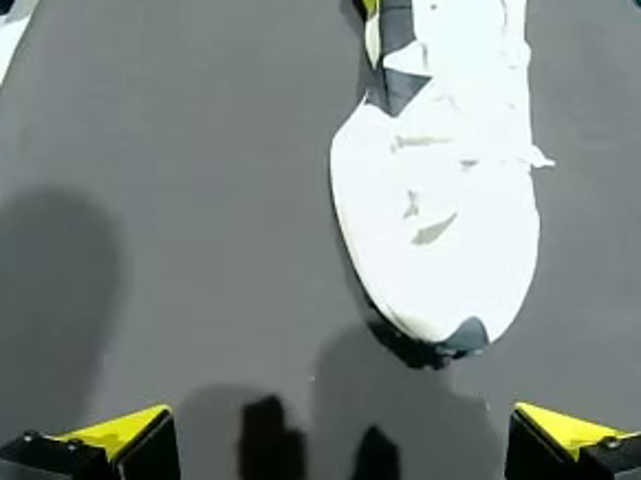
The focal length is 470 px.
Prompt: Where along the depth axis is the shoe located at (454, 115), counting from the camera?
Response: ~22.5 centimeters

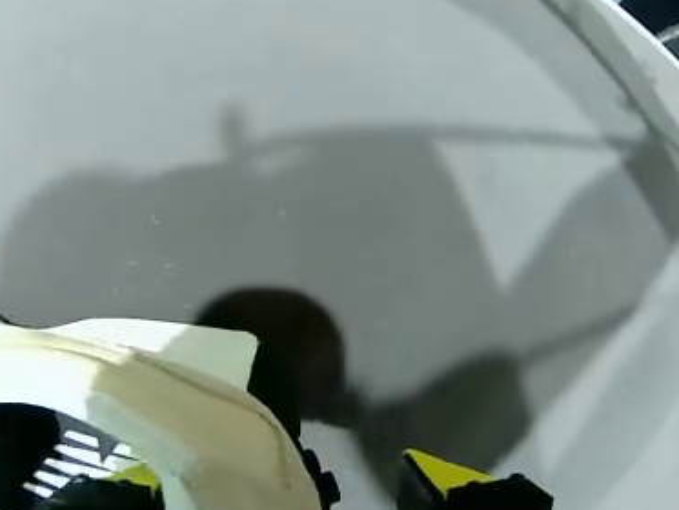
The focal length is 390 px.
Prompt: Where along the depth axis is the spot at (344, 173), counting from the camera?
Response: ~17.2 centimeters

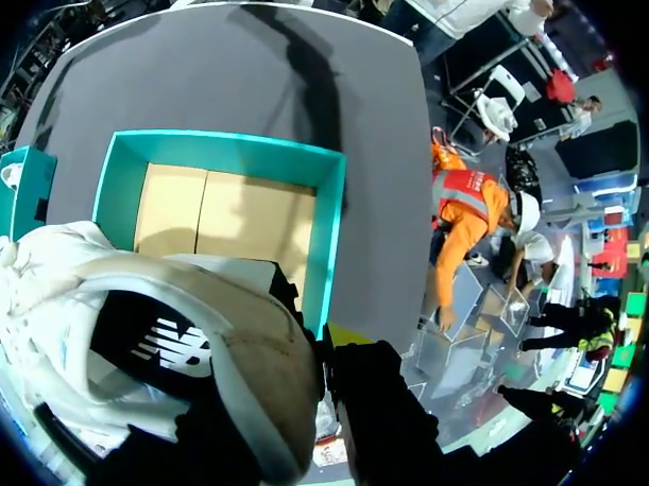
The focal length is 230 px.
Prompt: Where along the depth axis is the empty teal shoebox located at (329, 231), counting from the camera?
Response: ~30.3 centimeters

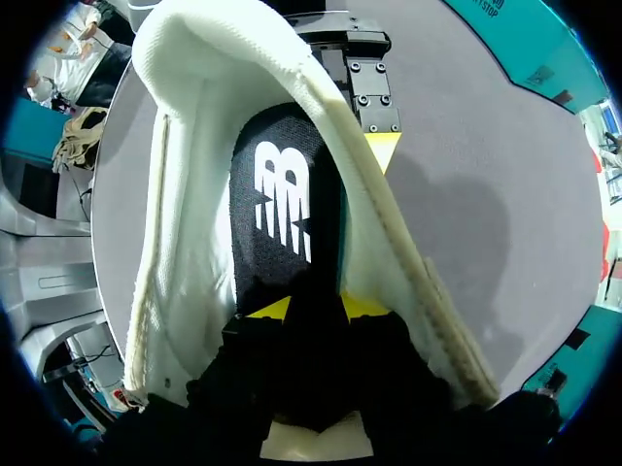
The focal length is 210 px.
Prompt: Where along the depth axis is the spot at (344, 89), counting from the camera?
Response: ~13.6 centimeters

